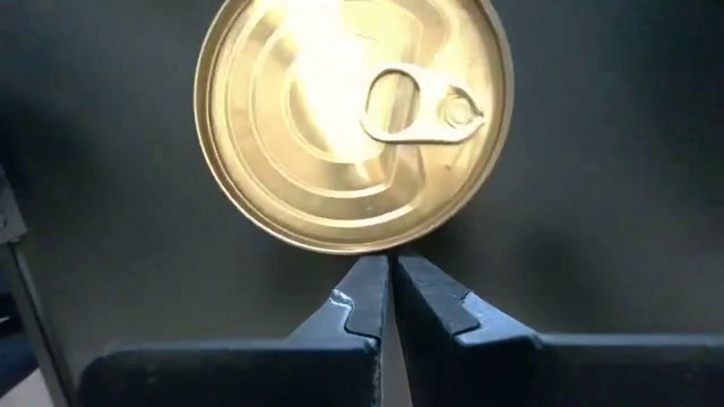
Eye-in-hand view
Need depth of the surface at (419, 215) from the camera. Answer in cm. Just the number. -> 8.8
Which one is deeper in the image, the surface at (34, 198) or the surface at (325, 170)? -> surface at (34, 198)
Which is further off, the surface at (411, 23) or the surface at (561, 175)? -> surface at (561, 175)
